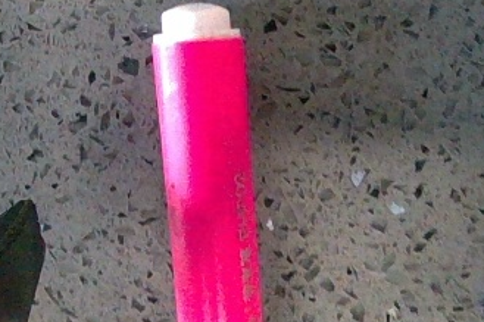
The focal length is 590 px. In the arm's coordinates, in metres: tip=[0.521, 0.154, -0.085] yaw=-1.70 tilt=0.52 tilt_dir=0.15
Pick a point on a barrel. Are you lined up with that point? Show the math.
Barrel: at (209, 243)
Spot straight below the gripper: (268, 220)
Offset right in the image ≈ -0.009 m
Offset up in the image ≈ -0.003 m
Image right, in the arm's axes = (cos(yaw), sin(yaw)) = (cos(-1.70), sin(-1.70)) = (-0.129, -0.992)
Image up, in the arm's axes = (-sin(yaw), cos(yaw)) = (0.992, -0.129)
Move = offset right × image right + offset up × image up = -0.009 × (-0.129, -0.992) + (-0.003) × (0.992, -0.129) = (-0.002, 0.009) m
New position = tip + move = (0.521, 0.154) + (-0.002, 0.009) = (0.519, 0.163) m
Distance to move = √((-0.002)² + 0.009²) = 0.009 m
Lined up (within 0.02 m)? 0.009 < 0.02, so yes
